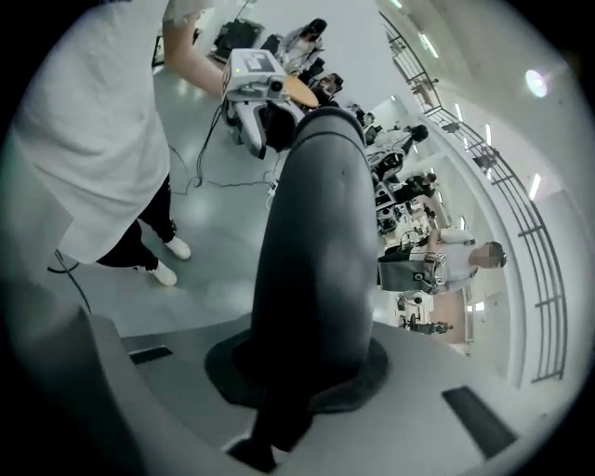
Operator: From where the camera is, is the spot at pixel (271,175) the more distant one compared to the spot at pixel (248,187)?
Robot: yep
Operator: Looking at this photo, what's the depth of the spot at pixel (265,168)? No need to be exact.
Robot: 5 feet
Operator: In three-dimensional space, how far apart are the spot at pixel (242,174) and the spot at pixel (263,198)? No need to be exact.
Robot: 1 foot
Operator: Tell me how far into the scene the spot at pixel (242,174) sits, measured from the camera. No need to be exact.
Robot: 4 feet
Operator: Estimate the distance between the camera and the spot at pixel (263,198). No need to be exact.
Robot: 5 feet
